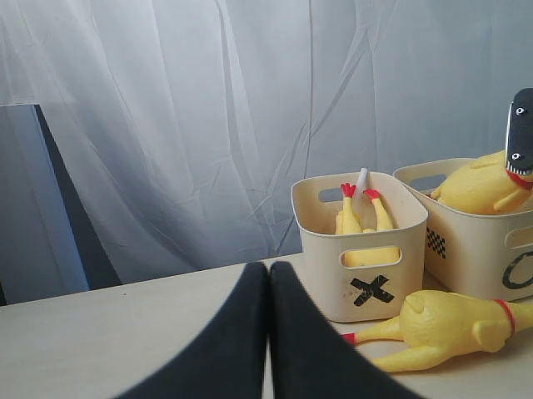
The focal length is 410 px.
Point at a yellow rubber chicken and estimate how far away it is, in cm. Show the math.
Position in the image: (481, 187)
Edges: (467, 162), (499, 213)
Span in pixels = √((499 - 467)² + (213 - 162)²) = 60 px
True span ≈ 8.0 cm
Distance from the camera = focal length × true span / span in pixels = 410 × 8.0 / 60 = 54.7 cm
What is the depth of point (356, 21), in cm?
79.7
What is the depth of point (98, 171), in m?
0.904
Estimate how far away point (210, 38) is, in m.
0.782
